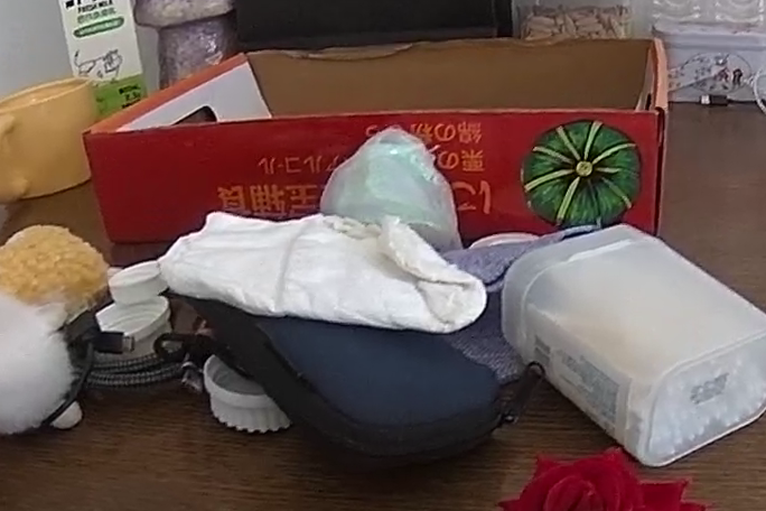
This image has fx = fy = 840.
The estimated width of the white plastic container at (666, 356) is 6.4 centimeters.
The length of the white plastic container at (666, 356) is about 9.3 centimeters.
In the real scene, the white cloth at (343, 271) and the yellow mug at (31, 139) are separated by 42.6 centimeters, point to point.
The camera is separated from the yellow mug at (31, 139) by 54.6 centimeters.
